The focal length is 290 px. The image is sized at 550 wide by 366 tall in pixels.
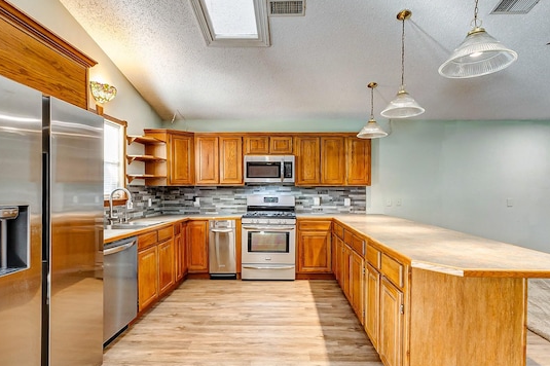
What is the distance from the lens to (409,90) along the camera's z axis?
3924 mm

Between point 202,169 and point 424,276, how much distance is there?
3591 mm

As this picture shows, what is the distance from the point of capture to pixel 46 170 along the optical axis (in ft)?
5.16

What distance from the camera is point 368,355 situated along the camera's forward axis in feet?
7.22

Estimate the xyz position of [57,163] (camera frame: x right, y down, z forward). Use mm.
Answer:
(-1209, -104, 1625)

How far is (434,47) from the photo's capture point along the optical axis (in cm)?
307

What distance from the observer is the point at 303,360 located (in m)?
2.14

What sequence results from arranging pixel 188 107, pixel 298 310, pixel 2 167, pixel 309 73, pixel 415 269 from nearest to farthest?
1. pixel 2 167
2. pixel 415 269
3. pixel 298 310
4. pixel 309 73
5. pixel 188 107

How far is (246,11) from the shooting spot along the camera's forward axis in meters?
3.19

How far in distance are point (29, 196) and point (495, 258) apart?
2.37m

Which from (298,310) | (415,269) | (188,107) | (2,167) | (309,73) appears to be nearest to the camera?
(2,167)

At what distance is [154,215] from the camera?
4406mm

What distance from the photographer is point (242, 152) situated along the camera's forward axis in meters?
4.51

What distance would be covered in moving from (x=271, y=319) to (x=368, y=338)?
91 cm

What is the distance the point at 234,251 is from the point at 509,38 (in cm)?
392

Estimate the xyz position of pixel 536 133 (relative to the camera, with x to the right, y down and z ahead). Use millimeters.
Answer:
(4130, -783, 4672)

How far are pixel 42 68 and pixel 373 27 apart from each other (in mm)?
2694

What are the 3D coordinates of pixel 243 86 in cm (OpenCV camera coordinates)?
(-42, -126, 390)

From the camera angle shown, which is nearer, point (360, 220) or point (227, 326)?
point (227, 326)

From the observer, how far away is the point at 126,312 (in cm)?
255

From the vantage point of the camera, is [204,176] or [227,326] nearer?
[227,326]

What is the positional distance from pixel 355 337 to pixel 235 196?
2.93m
